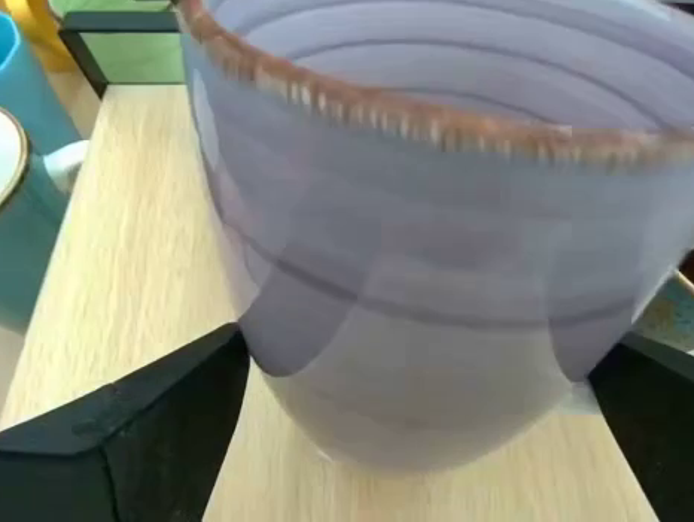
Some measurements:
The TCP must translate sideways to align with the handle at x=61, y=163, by 17 centimetres to the left.
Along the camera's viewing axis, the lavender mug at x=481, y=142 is 4 centimetres out.
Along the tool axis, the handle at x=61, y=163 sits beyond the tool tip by 15 centimetres.
